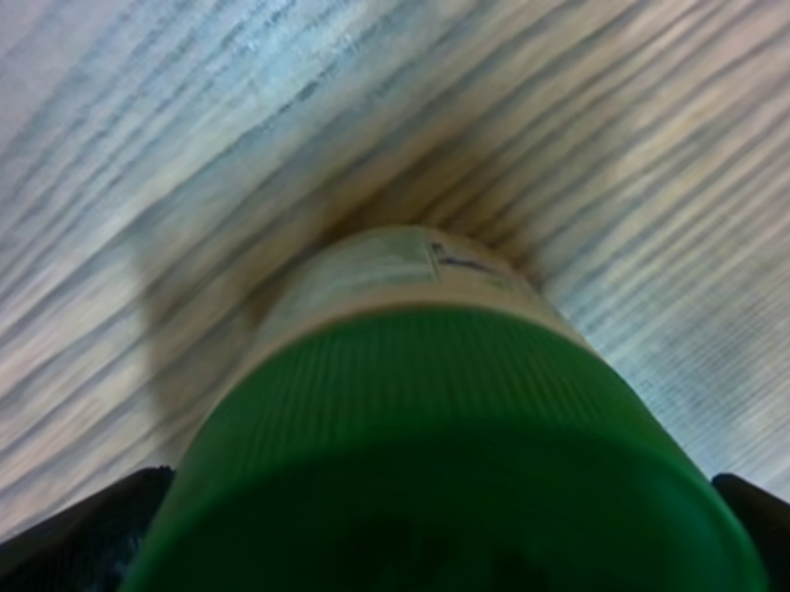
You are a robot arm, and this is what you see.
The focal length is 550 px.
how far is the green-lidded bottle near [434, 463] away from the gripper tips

approx 4.3 cm

